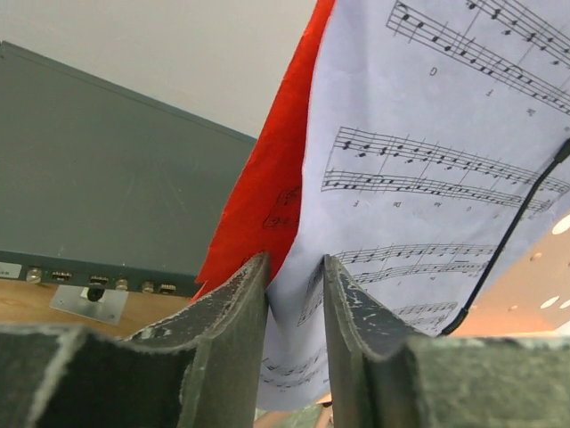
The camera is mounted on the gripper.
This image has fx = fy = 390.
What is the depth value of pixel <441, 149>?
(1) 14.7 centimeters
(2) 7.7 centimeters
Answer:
1
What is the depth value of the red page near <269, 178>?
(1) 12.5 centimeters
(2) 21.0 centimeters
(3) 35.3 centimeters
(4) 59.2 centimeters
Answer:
1
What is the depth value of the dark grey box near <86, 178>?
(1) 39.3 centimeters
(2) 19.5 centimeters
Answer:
1
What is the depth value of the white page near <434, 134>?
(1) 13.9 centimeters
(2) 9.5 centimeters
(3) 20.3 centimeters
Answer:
1
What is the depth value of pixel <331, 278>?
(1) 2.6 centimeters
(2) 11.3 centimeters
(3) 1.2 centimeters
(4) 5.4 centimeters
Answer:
2
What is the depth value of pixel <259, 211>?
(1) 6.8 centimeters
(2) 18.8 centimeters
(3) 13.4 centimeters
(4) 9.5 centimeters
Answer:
3
